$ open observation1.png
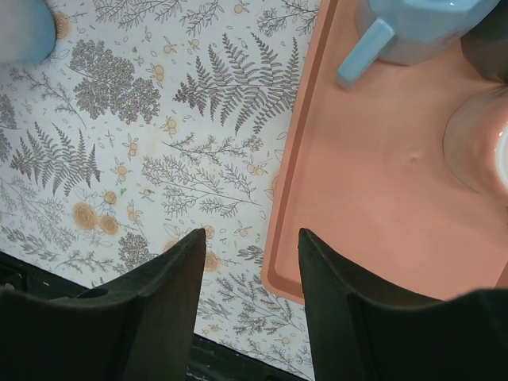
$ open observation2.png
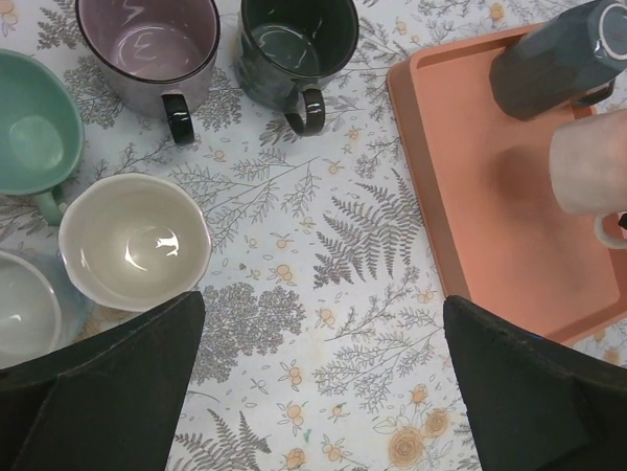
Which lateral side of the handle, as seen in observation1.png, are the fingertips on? left
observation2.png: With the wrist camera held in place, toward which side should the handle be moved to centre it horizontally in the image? right
